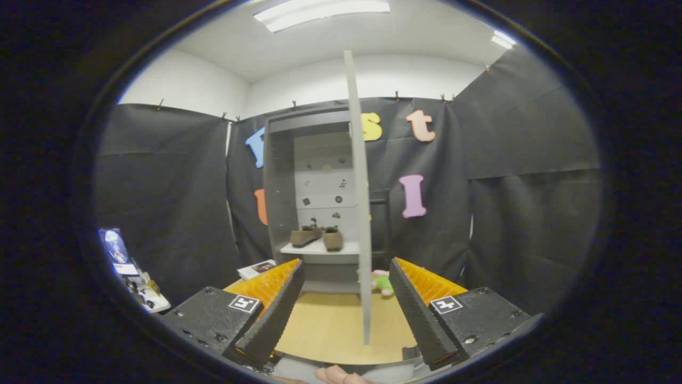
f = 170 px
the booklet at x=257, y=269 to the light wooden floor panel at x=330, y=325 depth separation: 36.3 cm
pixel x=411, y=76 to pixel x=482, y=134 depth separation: 42.2 cm
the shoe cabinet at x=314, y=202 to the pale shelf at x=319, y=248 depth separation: 22.9 cm
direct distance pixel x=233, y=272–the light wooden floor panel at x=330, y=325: 101.5 cm
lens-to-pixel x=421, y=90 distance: 117.3 cm
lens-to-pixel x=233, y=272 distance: 106.3 cm
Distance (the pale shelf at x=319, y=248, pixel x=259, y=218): 71.5 cm
